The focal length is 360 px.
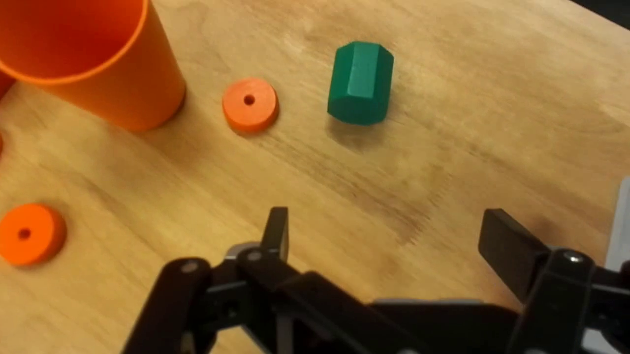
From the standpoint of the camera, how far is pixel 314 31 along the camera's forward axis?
26.3cm

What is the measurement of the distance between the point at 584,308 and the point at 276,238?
0.09 metres

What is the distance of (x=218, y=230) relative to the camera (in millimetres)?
228

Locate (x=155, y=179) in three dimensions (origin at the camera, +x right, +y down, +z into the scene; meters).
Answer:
(-0.105, 0.000, 0.236)

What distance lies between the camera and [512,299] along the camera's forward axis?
21.7 cm

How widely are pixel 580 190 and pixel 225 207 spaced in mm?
229

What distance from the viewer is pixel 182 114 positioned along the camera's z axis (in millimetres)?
248

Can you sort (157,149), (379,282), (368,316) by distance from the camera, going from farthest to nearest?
(157,149), (379,282), (368,316)

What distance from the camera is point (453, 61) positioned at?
0.26 meters

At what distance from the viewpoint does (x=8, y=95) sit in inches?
9.90

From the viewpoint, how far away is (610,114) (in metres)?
0.25

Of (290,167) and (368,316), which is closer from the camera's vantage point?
(368,316)

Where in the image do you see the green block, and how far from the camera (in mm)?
(361, 83), 212 mm

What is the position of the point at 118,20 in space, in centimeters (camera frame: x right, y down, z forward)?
(-12.1, -9.7, 22.1)

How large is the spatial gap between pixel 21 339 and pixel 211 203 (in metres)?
0.13

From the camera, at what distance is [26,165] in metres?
0.24

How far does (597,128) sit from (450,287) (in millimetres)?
150

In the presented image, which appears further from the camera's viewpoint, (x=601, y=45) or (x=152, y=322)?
(x=601, y=45)
